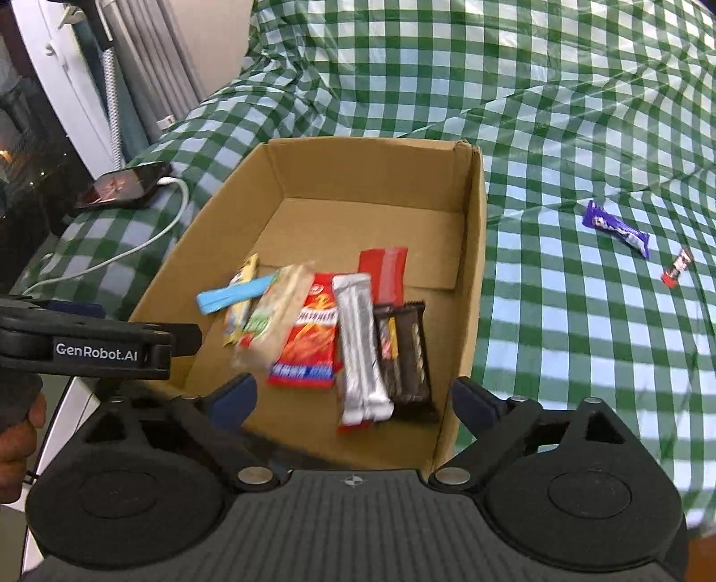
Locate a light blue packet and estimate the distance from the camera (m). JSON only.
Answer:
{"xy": [233, 293], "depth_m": 0.336}

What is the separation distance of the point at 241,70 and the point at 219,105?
32.9cm

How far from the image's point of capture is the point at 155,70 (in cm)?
63.4

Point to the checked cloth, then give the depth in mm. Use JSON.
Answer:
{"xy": [582, 358], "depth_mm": 290}

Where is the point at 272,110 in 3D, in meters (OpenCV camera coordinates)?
(-0.141, -0.324, 0.495)

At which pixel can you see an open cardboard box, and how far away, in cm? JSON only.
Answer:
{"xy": [475, 251], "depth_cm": 25.5}

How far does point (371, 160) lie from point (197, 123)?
288mm

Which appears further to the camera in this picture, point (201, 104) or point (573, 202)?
point (201, 104)

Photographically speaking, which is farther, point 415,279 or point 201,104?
point 201,104

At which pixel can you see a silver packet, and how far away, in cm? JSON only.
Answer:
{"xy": [358, 345], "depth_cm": 29.2}

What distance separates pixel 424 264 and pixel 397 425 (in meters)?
0.18

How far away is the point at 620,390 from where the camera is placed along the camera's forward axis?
257mm

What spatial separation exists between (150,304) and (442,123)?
492mm

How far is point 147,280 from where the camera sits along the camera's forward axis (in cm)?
31.8

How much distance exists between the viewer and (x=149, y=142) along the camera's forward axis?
27.63 inches

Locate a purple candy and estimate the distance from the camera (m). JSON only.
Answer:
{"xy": [618, 228], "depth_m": 0.353}

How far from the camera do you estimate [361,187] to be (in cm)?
42.3

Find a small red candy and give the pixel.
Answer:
(676, 267)

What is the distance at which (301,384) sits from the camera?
0.29m

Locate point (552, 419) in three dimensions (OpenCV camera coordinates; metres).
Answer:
(0.054, 0.033, 0.076)

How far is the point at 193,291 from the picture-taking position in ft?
1.06

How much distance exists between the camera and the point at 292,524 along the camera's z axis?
0.145 ft

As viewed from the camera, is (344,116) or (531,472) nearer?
(531,472)
